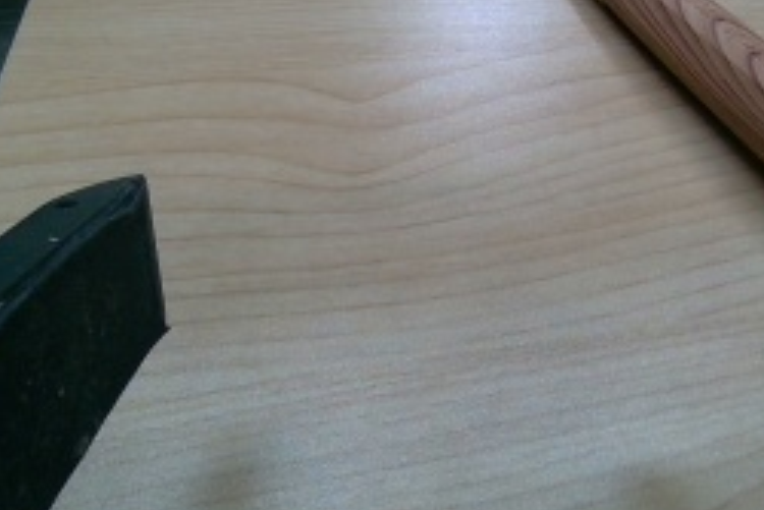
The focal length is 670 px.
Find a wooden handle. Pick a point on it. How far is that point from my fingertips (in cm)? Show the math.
Where the fingertips would meet: pixel (478, 201), depth ~ 11.2 cm
Wooden handle: pixel (734, 65), depth ~ 15.5 cm
Forward = object depth - fingertip depth = 15.5 - 11.2 = 4.3 cm
Right of the fingertips ~ 6.4 cm
Down from the fingertips ~ -3.1 cm
Straight-line distance = sqrt(forward**2 + right**2 + down**2) = sqrt(4.3**2 + 6.4**2 + (-3.1)**2) = 8.3 cm
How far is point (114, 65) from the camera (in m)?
0.175
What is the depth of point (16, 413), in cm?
6.2
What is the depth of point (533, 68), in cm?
17.9
